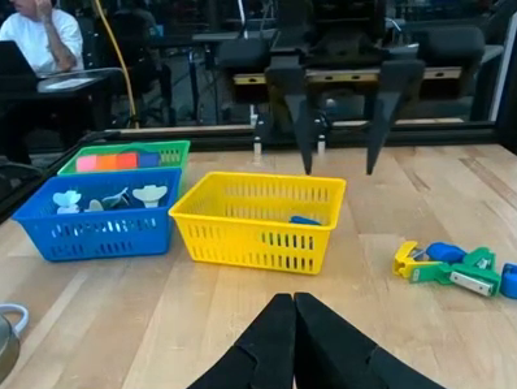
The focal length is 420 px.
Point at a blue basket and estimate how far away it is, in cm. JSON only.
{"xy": [126, 232], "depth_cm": 40.9}
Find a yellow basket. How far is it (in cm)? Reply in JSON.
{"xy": [242, 232], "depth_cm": 36.8}
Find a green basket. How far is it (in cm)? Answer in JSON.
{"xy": [164, 147], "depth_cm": 58.8}
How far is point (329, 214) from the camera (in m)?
0.446
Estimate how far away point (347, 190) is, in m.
0.547
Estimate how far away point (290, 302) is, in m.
0.098
